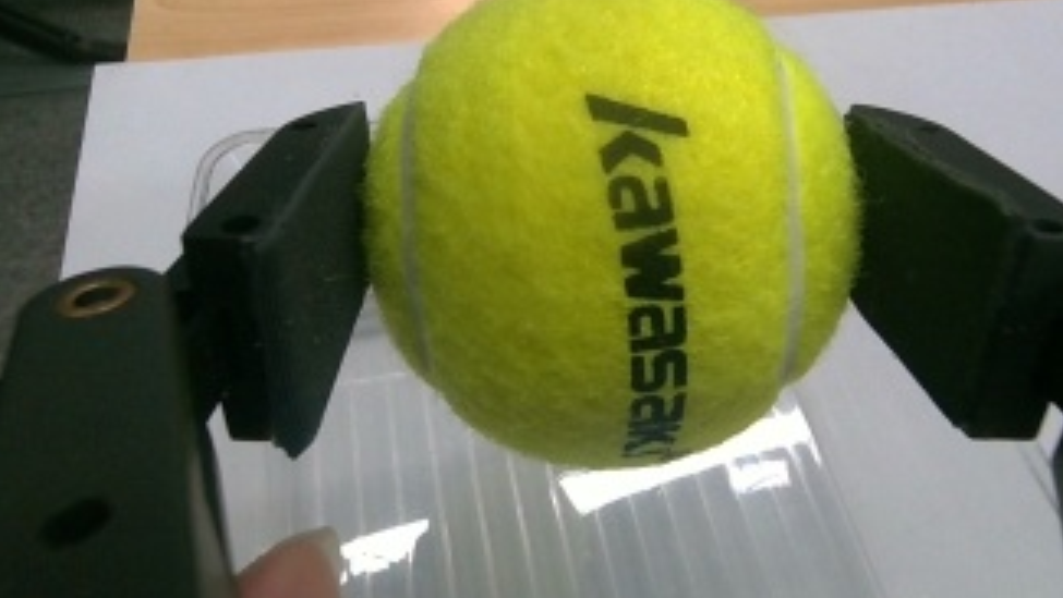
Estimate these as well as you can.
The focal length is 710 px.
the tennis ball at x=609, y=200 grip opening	52 millimeters
